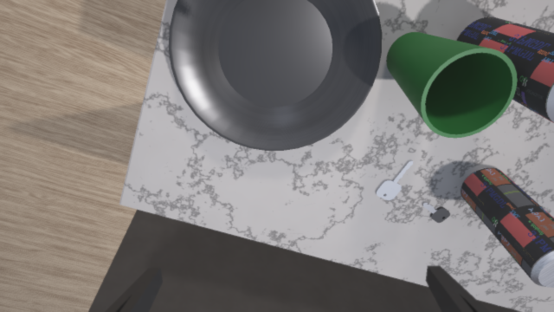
From the camera's point of view, is the spot at (111, 217) or the can at (525, 56) farther away?
spot at (111, 217)
depth of the cup at (457, 87)
In centimeters, please. Digits only.
29.4
How far is the plate at (274, 66) from where the picture was taken? In centimeters, please. Digits only.
33.0
Give me the range from the camera to the key at (392, 185). In centimeters, please. Digits only.
41.1
Work out how much farther the spot at (66, 89) lies from the camera than the spot at (373, 198) does. In centimeters, please. Digits only.
86.3
Give me the range from the camera to the spot at (457, 201). In centimeters, please. Digits only.
43.2
what is distance of the spot at (89, 82) to the camera
In centimeters, please. Digits only.
127.7
Less than 85 cm from the camera: is that where the spot at (206, 226) is? True or false?
true
